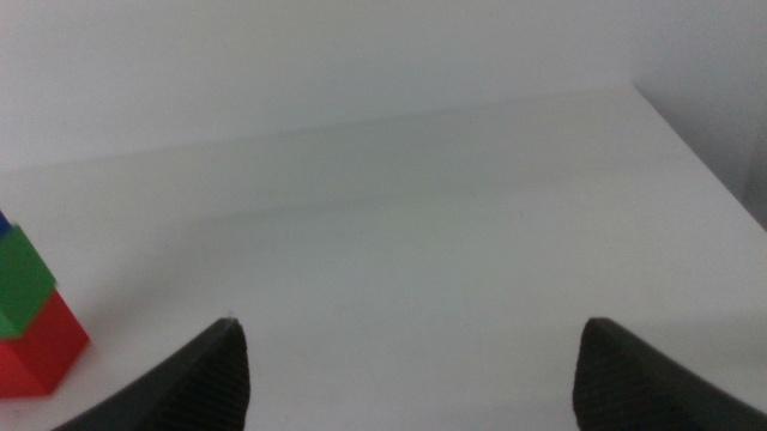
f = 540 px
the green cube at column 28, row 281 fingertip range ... 31 centimeters
